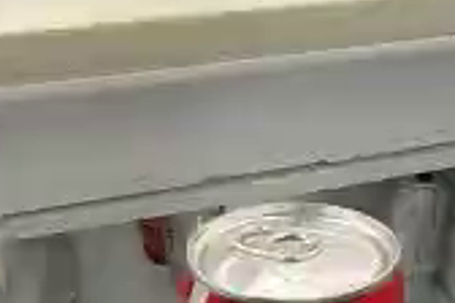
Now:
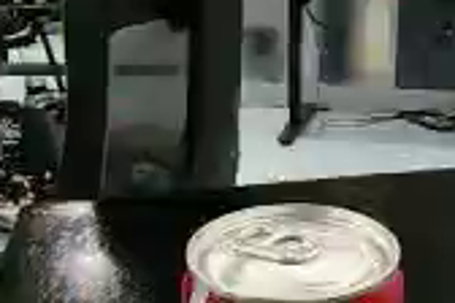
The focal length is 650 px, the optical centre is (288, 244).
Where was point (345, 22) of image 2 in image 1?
out of view
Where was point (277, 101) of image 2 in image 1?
out of view
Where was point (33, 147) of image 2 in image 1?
out of view
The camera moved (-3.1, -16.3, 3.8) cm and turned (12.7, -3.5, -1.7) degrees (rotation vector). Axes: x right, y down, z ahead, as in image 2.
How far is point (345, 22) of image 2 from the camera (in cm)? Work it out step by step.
Same point in image 1: out of view, so can't triangulate
Depth ≈ 326.1 cm
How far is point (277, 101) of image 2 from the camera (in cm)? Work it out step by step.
Same point in image 1: out of view, so can't triangulate
Depth ≈ 351.4 cm
